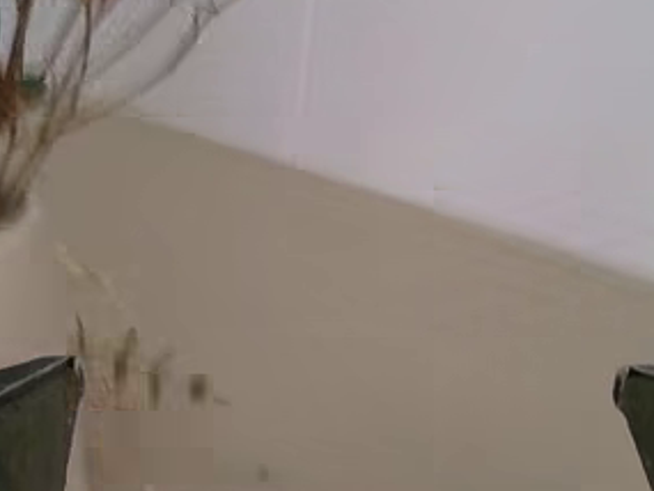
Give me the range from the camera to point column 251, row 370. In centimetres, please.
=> 46 centimetres
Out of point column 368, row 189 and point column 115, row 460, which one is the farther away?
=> point column 368, row 189
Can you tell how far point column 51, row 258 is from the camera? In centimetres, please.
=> 22 centimetres
